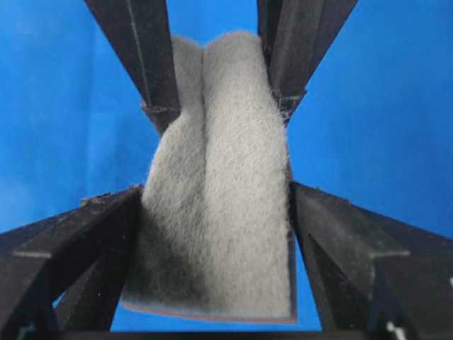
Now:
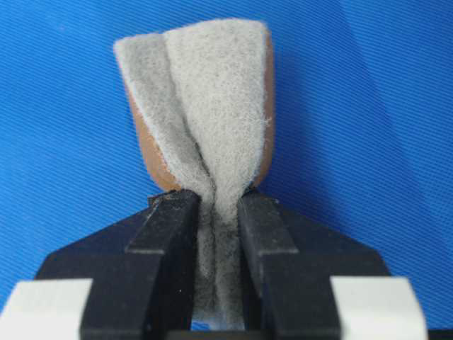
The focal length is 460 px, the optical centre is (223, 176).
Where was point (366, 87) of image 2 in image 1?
out of view
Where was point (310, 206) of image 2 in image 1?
out of view
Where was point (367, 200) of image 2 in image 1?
out of view
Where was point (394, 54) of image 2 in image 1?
out of view
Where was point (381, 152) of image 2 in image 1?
out of view
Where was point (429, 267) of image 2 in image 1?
out of view
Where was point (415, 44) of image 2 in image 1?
out of view
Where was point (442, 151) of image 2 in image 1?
out of view
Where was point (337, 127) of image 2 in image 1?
out of view
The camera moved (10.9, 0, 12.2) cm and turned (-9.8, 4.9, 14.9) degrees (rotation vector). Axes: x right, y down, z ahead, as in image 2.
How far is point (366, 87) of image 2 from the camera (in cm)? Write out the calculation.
Match in image 1: out of view, so can't triangulate
Estimated depth ≈ 18.0 cm
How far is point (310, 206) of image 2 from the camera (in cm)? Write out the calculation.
Match in image 1: out of view, so can't triangulate
Estimated depth ≈ 17.0 cm
